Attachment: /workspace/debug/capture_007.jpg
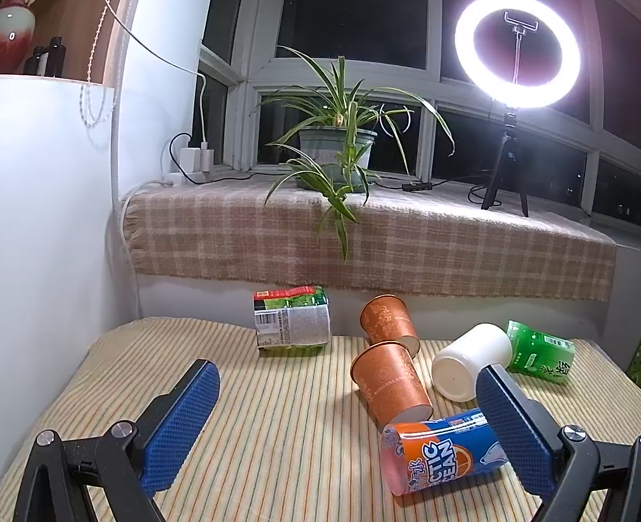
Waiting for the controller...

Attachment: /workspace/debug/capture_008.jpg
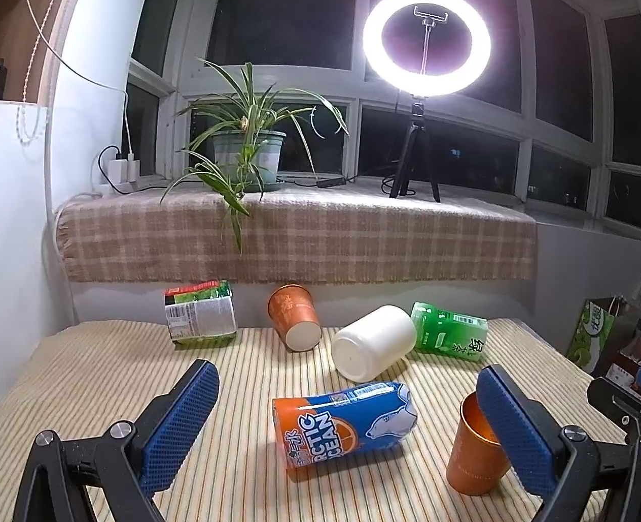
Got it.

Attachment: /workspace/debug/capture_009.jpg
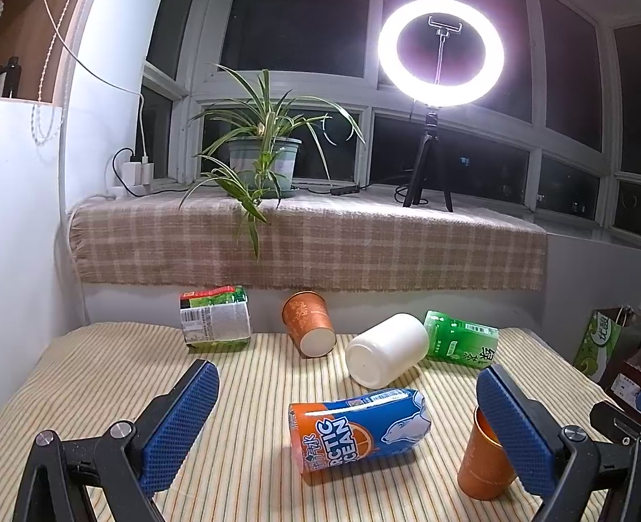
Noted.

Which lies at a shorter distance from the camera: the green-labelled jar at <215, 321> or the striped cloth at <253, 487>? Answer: The striped cloth.
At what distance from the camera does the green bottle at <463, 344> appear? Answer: 39.9 centimeters.
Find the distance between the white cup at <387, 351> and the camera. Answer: 34.4 centimeters.
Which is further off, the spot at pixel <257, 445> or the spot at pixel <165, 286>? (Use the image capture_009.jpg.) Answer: The spot at pixel <165, 286>.
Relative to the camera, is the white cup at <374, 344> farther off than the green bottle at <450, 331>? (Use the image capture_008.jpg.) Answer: No.
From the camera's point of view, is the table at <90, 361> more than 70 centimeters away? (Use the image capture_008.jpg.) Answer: No.
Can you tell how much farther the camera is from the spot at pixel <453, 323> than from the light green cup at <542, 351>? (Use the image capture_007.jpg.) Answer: 15.0 centimeters.
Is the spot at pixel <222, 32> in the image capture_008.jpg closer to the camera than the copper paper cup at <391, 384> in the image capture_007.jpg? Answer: No.
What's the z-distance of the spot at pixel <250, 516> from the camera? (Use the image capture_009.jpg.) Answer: 18.7 centimeters.
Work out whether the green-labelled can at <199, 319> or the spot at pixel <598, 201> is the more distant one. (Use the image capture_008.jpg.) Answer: The spot at pixel <598, 201>.
